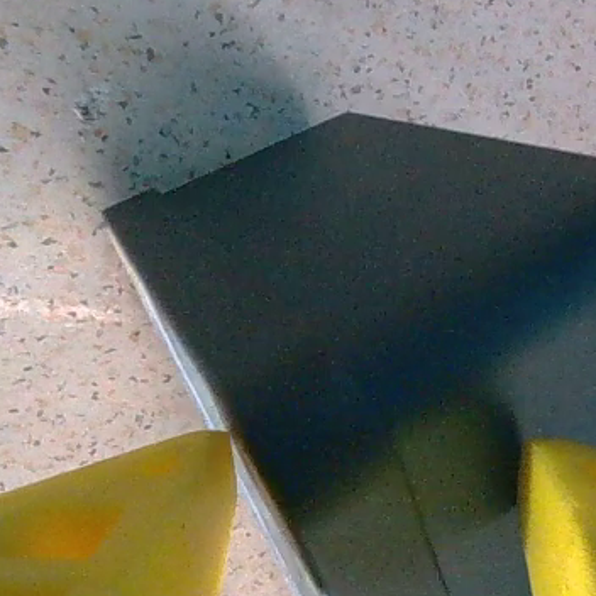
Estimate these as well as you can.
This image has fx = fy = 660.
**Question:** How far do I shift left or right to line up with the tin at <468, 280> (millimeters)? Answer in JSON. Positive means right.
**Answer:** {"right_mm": 13}

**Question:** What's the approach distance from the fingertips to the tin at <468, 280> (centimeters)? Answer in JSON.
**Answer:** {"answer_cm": 1.5}

